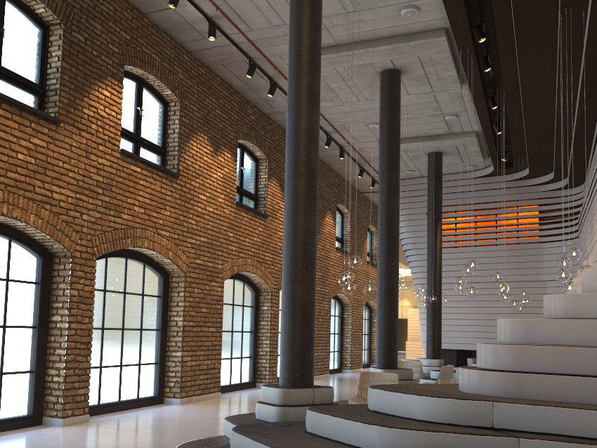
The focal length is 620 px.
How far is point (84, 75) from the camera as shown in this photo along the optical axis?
8430 mm

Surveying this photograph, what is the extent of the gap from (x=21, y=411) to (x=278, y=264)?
7.84m

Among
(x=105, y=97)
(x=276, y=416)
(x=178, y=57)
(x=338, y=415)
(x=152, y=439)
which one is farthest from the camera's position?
(x=178, y=57)

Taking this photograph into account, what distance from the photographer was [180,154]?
34.9 ft

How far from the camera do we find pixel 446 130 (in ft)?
49.4

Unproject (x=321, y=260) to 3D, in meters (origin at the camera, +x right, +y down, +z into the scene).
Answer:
(0.64, 1.05, 17.52)

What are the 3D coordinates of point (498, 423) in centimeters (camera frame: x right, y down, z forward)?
(123, 123, 378)

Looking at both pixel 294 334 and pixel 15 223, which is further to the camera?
pixel 15 223

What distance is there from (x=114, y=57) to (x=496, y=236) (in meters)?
12.6

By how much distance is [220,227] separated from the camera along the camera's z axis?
11.9 meters

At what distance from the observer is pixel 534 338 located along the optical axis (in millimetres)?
4199

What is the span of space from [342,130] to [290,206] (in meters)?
8.76

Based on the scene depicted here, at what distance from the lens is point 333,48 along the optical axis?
35.6 feet

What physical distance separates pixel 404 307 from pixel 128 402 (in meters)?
32.0

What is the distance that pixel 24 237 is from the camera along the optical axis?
7630mm

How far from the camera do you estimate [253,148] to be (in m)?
13.7

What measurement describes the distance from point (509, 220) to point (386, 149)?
8.58m

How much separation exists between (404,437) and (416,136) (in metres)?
12.5

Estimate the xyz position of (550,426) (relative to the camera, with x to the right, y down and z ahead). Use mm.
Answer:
(1485, 1196, 3639)

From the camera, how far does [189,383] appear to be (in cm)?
1052

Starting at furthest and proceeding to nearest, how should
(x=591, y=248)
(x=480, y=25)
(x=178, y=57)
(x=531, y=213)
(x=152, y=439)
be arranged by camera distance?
1. (x=531, y=213)
2. (x=591, y=248)
3. (x=178, y=57)
4. (x=480, y=25)
5. (x=152, y=439)

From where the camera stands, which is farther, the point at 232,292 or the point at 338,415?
the point at 232,292
